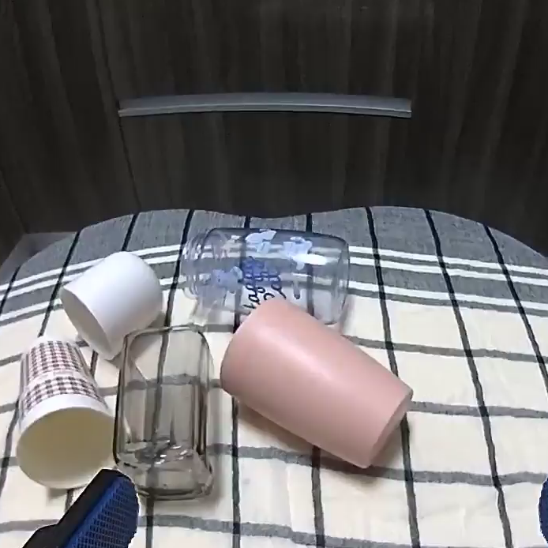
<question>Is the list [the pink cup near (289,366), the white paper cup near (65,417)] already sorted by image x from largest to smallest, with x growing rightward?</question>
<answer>yes</answer>
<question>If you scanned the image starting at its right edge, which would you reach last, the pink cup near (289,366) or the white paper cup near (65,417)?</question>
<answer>the white paper cup</answer>
